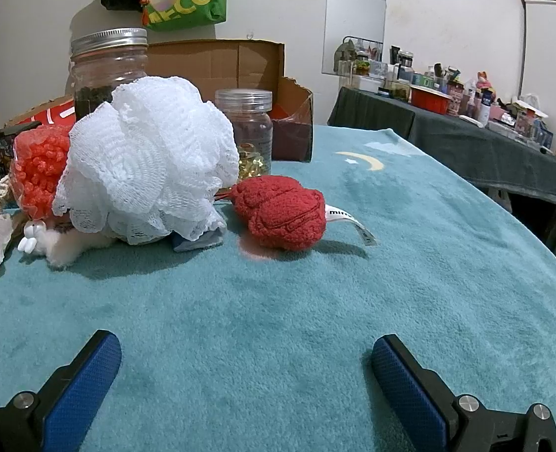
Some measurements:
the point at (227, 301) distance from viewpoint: 5.0 inches.
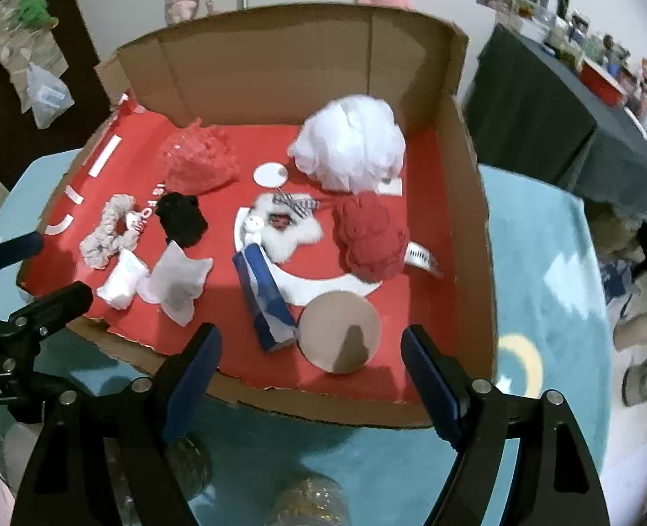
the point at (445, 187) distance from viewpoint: 8.0 inches.
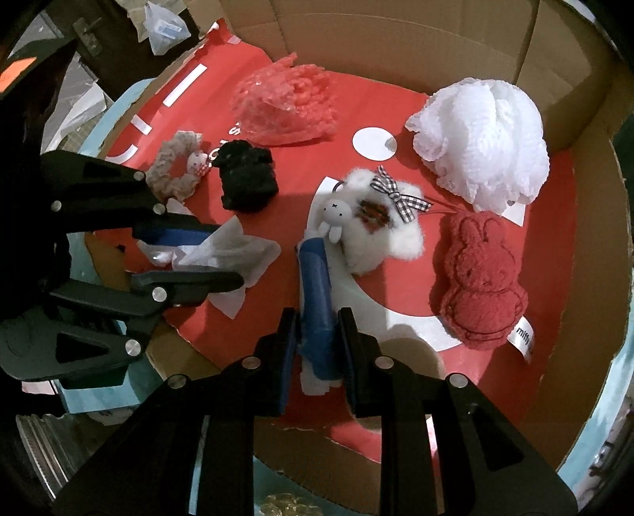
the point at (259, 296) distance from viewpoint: 5.4 inches.
